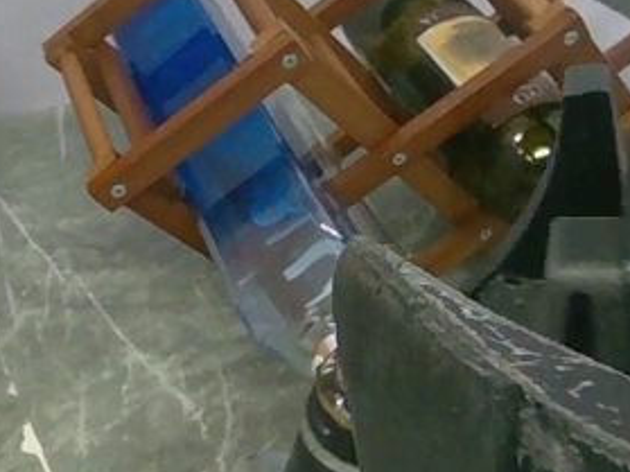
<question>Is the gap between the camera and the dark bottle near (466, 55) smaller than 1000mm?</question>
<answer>Yes.</answer>
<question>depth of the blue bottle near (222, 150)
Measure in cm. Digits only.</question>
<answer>49.7</answer>
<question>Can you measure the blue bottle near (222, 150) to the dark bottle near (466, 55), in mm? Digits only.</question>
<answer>162</answer>
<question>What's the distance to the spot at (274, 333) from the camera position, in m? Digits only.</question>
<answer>0.445</answer>
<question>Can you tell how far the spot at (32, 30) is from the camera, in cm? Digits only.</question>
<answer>70.3</answer>
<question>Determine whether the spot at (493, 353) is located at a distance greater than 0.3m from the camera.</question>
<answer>No.</answer>
